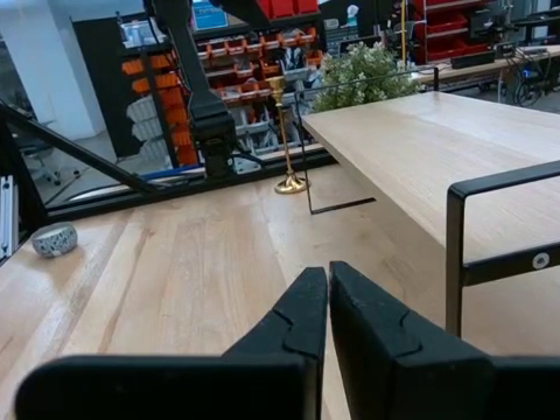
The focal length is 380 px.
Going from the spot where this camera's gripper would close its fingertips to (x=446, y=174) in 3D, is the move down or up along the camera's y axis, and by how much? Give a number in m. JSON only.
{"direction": "up", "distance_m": 0.043}

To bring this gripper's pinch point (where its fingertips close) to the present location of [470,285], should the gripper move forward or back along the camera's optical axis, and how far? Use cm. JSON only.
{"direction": "forward", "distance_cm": 4.6}

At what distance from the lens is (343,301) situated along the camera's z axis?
0.084 m

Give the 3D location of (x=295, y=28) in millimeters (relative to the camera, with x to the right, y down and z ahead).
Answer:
(94, -1084, 2259)

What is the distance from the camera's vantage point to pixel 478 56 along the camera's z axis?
2.450 meters

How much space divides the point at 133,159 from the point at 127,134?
29.0cm

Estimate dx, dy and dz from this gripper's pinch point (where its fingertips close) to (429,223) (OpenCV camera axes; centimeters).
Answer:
(6.3, -1.3, 8.1)

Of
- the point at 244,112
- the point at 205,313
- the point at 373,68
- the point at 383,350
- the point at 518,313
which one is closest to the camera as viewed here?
the point at 383,350

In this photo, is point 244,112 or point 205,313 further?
point 244,112

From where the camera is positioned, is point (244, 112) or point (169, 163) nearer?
point (244, 112)

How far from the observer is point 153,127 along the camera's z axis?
277.5 centimetres

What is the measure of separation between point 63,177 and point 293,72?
3.798 m

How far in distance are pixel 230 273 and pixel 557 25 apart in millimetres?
5908

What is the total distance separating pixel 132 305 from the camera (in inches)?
17.22

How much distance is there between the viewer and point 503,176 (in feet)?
0.471

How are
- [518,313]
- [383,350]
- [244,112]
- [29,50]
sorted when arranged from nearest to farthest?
[383,350]
[518,313]
[244,112]
[29,50]

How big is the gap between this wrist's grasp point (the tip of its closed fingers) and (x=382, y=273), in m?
0.320

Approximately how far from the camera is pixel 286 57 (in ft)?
7.501

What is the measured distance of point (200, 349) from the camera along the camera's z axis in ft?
1.149

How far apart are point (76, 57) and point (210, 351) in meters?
5.067

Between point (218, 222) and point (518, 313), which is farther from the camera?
point (218, 222)

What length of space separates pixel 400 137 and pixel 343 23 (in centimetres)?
513.8

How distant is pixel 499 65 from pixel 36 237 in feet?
8.929

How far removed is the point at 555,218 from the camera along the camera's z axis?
17.2 cm

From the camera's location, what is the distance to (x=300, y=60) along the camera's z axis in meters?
2.305

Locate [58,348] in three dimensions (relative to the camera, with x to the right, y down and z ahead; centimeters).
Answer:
(-22.7, 14.2, 39.0)

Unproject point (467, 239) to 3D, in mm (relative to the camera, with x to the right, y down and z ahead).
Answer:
(86, 14, 170)
